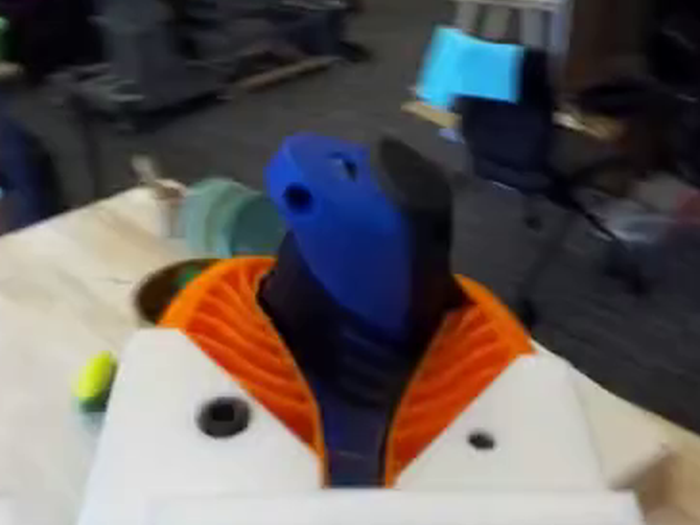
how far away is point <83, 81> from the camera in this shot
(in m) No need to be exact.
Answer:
3.9 metres
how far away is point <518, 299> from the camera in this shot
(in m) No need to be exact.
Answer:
2.5 metres
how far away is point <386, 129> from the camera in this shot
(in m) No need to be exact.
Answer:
3.9 metres
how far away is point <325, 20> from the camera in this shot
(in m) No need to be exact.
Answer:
4.9 metres
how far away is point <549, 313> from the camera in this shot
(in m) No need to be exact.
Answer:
2.4 metres
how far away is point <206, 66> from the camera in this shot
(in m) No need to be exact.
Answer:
4.2 metres
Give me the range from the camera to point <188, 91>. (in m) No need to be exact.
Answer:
4.1 metres
